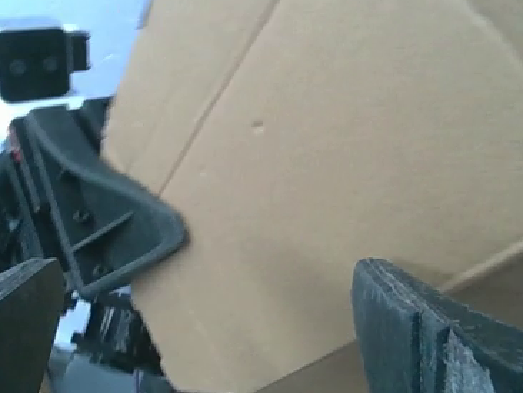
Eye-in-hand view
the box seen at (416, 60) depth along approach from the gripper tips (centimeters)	1.7
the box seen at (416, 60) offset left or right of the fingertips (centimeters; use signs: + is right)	4.7
